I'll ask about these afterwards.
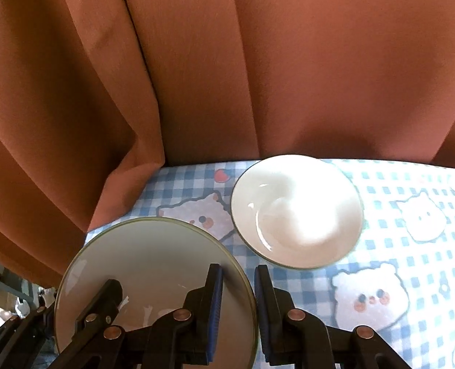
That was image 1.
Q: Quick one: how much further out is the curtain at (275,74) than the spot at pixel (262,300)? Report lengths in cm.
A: around 14.1 cm
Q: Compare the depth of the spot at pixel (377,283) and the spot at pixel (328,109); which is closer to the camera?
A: the spot at pixel (377,283)
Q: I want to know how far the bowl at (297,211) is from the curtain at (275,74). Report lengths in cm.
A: around 15.4 cm
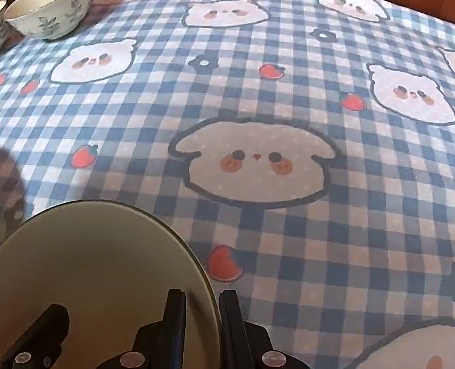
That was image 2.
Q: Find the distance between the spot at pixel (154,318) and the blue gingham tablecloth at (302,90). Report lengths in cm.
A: around 22.4 cm
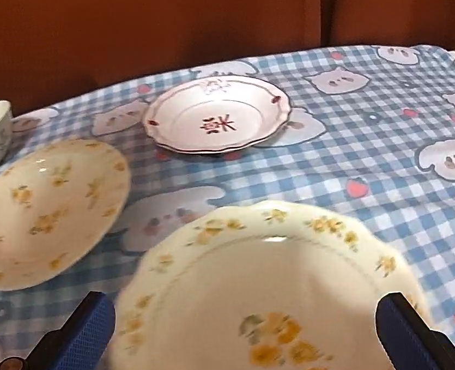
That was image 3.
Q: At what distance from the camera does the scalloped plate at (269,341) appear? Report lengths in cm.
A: around 21.6 cm
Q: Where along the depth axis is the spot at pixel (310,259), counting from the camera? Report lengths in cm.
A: around 25.4 cm
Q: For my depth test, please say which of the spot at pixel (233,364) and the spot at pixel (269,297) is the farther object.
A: the spot at pixel (269,297)
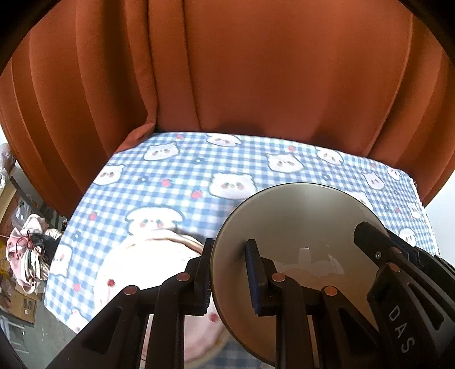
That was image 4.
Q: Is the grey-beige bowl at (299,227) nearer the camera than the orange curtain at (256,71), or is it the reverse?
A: the grey-beige bowl
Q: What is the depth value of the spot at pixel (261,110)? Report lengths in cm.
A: around 44.4 cm
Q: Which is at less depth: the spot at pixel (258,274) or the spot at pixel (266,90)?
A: the spot at pixel (258,274)
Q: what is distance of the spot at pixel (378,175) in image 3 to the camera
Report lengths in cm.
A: around 33.1 cm
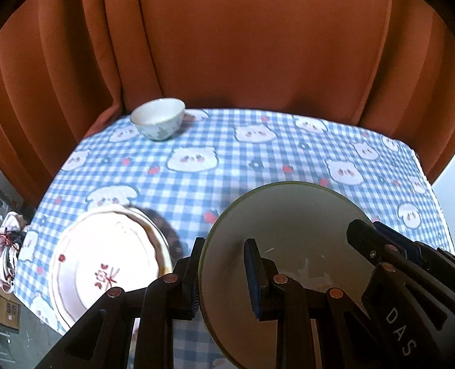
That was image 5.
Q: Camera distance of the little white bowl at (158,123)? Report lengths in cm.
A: around 33.5 cm
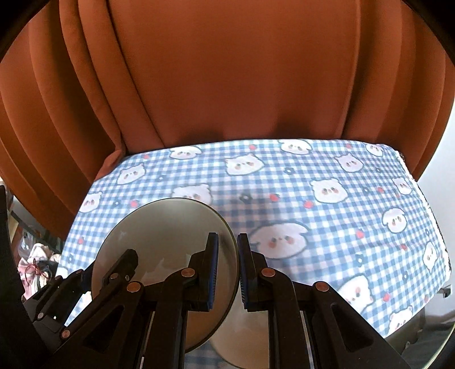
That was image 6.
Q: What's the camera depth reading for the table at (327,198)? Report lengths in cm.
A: around 36.6 cm
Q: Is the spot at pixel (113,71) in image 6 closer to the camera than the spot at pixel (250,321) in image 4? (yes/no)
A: no
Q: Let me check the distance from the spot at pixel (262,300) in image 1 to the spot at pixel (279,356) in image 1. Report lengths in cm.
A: around 2.9 cm
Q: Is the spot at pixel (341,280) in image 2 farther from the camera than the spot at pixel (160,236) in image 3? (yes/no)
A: no
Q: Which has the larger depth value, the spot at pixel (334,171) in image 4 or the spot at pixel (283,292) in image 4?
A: the spot at pixel (334,171) in image 4
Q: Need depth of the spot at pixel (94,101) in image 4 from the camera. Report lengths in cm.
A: around 34.5 cm
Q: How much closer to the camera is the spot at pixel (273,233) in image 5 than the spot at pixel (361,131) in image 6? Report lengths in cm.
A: 33.2 cm
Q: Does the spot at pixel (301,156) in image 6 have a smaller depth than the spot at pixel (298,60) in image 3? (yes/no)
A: yes
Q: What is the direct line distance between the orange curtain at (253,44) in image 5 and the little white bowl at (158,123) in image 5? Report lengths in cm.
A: around 29.3 cm
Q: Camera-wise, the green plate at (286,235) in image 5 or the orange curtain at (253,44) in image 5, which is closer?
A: the green plate
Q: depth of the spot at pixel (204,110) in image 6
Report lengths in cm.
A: around 44.7 cm
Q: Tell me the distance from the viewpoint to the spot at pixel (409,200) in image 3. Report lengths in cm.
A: around 30.6 cm
